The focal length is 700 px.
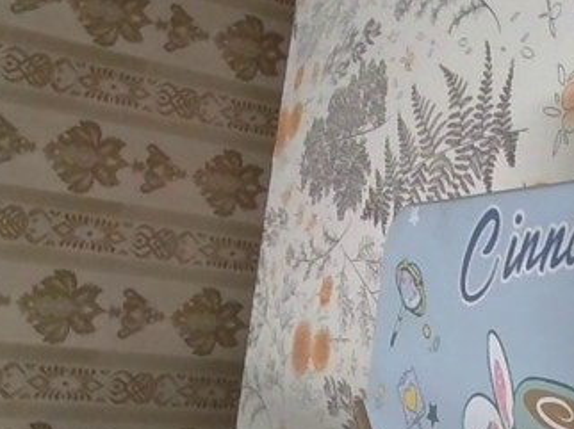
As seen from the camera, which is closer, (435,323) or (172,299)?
(435,323)

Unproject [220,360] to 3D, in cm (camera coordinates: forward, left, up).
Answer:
(71.7, 6.6, -14.8)

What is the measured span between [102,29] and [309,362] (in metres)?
0.401

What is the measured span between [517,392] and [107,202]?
596 millimetres

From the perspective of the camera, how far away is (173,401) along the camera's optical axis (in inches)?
27.66

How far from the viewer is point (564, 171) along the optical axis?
0.251 m

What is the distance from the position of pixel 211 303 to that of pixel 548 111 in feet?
1.650

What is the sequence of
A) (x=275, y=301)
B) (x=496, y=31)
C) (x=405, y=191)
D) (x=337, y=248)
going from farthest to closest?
(x=275, y=301) > (x=337, y=248) > (x=405, y=191) > (x=496, y=31)

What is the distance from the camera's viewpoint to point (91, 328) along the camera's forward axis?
0.685 metres

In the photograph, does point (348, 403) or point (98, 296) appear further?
point (98, 296)

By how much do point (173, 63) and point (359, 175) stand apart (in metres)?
0.338

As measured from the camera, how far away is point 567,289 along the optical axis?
130 millimetres

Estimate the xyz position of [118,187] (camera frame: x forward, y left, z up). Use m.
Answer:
(0.698, 0.158, 0.025)

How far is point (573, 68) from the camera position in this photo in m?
0.255

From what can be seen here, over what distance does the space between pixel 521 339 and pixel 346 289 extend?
0.960 feet

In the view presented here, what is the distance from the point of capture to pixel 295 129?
23.51 inches

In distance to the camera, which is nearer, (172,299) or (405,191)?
(405,191)

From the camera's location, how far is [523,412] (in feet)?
0.451

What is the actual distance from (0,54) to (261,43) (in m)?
0.242

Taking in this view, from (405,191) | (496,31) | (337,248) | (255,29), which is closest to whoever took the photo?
(496,31)

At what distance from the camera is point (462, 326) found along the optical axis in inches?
6.49

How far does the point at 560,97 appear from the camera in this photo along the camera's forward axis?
25.9 centimetres

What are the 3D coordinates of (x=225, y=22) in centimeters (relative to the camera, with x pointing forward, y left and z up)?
(73.2, 6.0, 19.5)
